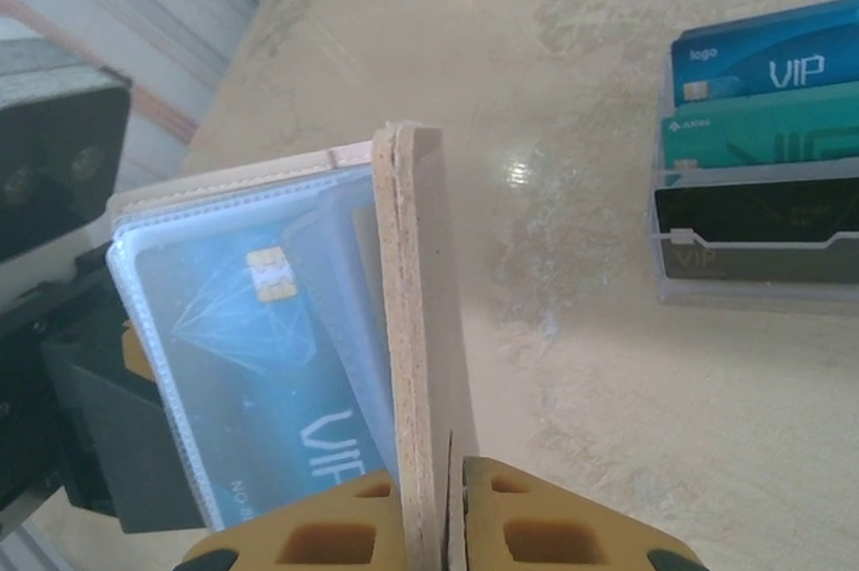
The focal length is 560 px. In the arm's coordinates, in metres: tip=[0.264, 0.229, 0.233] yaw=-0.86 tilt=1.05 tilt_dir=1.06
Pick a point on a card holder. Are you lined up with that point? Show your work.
Card holder: pixel (411, 290)
Spot straight below the gripper: (689, 547)
Gap right in the image ≈ 0.019 m (as if seen from straight overhead; perspective puts the point's pixel left of the landing spot)
Gap up in the image ≈ 0.016 m
Image right, in the arm's axes = (cos(yaw), sin(yaw)) = (cos(-0.86), sin(-0.86)) = (0.652, -0.758)
Image up, in the arm's axes = (-sin(yaw), cos(yaw)) = (0.758, 0.652)
Move = gap right × image right + gap up × image up = 0.019 × (0.652, -0.758) + 0.016 × (0.758, 0.652) = (0.025, -0.004) m
Target = tip + move = (0.264, 0.229) + (0.025, -0.004) = (0.289, 0.225) m
Length of the move = √(0.025² + (-0.004)²) = 0.025 m
Lined up (within 0.02 m)? 0.025 ≥ 0.02, so no
